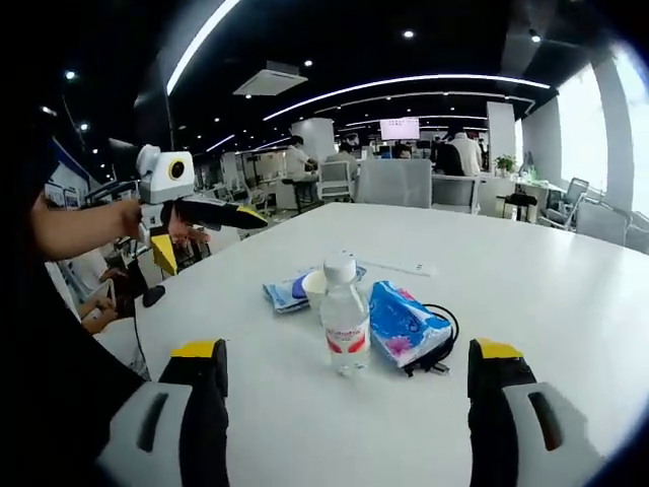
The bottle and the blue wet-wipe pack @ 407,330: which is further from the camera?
the blue wet-wipe pack
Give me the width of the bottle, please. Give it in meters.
0.053 metres
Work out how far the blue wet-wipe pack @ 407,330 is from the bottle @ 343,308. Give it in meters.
0.123 metres
